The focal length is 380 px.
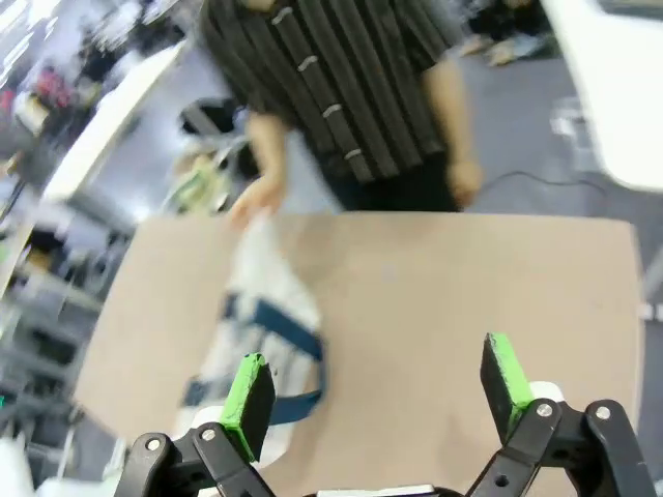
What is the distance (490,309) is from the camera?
0.541 metres

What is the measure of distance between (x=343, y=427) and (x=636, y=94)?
3.109 feet

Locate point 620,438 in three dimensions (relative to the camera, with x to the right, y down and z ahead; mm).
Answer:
(75, 48, 68)

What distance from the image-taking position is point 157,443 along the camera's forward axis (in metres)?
0.089

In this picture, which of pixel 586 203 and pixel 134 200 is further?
pixel 134 200

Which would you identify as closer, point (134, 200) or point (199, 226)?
point (199, 226)

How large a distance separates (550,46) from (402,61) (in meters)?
2.154

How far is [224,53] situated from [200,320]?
1.764 feet

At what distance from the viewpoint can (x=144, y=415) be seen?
2.138ft

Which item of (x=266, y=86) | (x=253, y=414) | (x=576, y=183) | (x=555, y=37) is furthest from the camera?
(x=555, y=37)

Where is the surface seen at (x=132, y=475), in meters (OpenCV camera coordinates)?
(-0.052, 0.057, 0.075)

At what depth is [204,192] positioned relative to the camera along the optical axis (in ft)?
7.472

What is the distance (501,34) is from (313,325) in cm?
240.2

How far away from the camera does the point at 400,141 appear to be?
2.497 feet

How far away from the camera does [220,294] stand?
0.736 m

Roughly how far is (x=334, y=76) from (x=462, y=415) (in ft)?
2.040

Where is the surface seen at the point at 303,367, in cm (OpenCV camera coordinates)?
(-4.5, 17.1, 56.1)

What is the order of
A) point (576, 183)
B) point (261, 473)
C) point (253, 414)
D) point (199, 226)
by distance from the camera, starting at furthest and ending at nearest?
point (576, 183) > point (199, 226) > point (261, 473) > point (253, 414)

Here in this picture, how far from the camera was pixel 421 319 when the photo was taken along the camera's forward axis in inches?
22.60

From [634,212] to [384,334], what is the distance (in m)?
1.613

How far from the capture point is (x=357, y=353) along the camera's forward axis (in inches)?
22.91

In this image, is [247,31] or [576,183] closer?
[247,31]

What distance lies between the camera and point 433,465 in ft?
1.502
